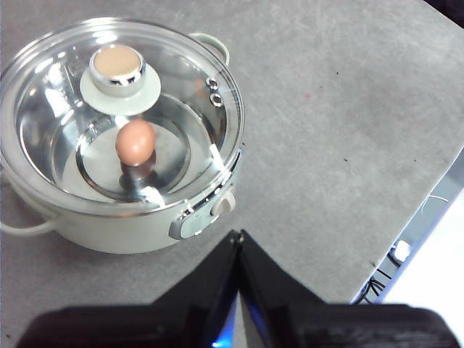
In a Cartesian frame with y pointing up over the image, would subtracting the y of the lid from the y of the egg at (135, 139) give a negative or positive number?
Negative
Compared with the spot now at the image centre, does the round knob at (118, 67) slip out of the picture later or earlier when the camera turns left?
Later
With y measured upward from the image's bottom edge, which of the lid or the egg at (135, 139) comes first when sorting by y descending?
The lid
